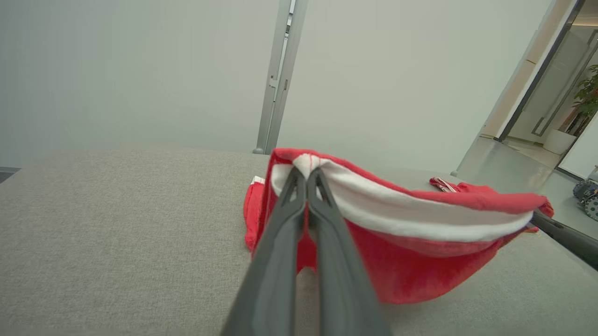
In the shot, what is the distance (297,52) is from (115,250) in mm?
680

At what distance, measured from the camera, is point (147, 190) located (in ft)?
1.105

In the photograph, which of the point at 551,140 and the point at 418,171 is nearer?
the point at 418,171

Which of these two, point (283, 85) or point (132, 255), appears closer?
point (132, 255)

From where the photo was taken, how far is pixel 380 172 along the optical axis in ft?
1.934

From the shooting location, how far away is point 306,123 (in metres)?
0.846

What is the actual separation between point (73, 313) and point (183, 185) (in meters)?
0.203

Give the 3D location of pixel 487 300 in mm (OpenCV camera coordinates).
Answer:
(272, 203, 312)

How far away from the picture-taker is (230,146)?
0.823 metres

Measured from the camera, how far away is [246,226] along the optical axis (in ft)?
1.017

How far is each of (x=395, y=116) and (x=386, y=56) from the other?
0.240 metres

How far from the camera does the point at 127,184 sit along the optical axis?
13.44 inches

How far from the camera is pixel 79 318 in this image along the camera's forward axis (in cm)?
18.5

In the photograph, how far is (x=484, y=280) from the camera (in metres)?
0.341

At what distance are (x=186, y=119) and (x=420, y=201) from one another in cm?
77.8

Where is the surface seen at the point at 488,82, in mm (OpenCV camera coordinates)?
(799, -326, 929)

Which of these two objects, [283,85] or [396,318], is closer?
[396,318]
